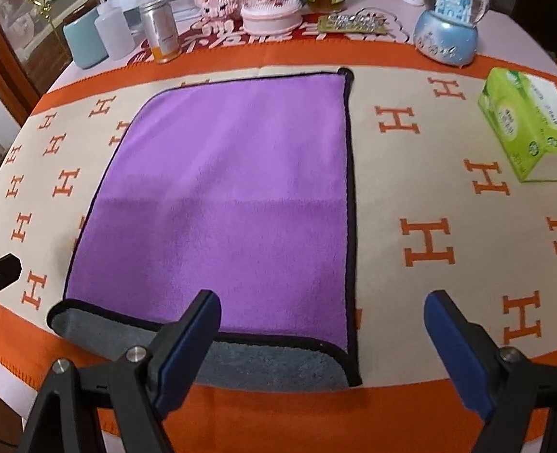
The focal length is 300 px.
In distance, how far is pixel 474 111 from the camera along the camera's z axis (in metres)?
0.293

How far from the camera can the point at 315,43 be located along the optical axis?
1.279ft

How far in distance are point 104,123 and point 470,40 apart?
21.69 inches

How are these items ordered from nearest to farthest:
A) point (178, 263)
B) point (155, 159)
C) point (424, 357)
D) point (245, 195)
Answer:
point (424, 357)
point (178, 263)
point (245, 195)
point (155, 159)

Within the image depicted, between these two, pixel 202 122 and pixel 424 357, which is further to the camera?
pixel 202 122

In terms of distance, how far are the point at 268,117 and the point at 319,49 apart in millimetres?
171

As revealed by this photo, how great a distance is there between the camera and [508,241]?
21.8 centimetres

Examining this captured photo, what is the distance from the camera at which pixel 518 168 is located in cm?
23.8

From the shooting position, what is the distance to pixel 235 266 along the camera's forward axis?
24.4 centimetres

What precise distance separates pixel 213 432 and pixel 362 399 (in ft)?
0.392

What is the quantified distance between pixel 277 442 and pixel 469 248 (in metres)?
0.230

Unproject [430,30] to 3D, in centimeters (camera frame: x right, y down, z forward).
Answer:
(20.4, -27.6, 30.6)

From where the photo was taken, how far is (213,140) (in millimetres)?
308

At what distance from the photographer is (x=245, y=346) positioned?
0.198 metres

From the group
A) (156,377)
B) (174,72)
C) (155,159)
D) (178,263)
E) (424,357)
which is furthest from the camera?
(174,72)

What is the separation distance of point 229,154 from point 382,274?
190 mm

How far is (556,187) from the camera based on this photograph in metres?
0.229

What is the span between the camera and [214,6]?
40.6 centimetres

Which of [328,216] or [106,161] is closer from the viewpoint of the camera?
[328,216]

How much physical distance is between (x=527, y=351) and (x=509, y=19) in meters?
0.785

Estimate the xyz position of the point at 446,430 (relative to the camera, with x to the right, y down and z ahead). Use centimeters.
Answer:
(12.2, 16.3, 16.1)

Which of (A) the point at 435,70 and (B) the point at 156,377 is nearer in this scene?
(B) the point at 156,377

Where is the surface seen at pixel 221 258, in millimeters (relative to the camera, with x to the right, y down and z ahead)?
(-49, 28, 248)
